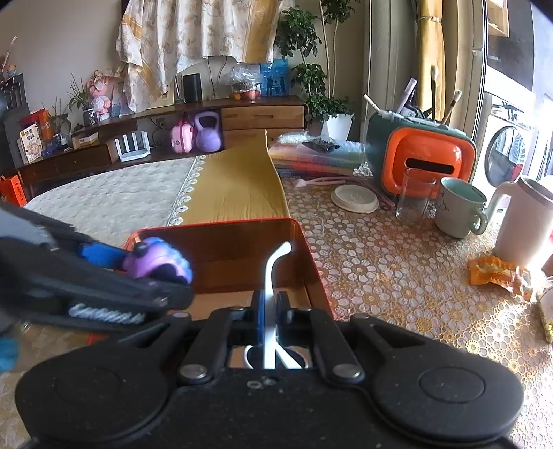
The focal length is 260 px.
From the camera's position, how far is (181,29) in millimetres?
1253

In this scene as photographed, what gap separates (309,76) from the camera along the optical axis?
1.459 m

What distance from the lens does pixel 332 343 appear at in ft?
0.222

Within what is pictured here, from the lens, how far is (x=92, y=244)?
15.6cm

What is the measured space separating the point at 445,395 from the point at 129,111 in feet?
6.850

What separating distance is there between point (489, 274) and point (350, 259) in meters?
0.202

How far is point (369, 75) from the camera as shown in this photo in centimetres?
135.3

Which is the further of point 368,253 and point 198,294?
point 368,253

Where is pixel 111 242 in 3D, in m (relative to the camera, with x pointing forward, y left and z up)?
(0.336, 0.250, -0.025)

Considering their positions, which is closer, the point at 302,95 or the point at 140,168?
the point at 140,168

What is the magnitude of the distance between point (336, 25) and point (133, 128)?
1.544m

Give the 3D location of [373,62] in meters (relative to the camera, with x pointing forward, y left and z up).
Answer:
(1.274, -0.588, 0.991)

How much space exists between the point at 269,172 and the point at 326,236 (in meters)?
0.183

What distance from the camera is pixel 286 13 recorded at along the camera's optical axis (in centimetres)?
121.6

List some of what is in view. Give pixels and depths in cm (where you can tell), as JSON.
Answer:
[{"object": "mug", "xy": [458, 207], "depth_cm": 31.6}, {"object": "white tumbler", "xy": [521, 221]}, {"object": "glass", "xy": [414, 196]}, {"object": "box", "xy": [214, 226], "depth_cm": 26.3}, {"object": "toy", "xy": [158, 261], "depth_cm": 16.5}, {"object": "orange-green organizer", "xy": [419, 158], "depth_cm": 37.5}]

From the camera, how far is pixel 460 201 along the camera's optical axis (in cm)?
31.0

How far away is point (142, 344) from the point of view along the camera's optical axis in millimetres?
68

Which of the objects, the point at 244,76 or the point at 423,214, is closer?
the point at 423,214
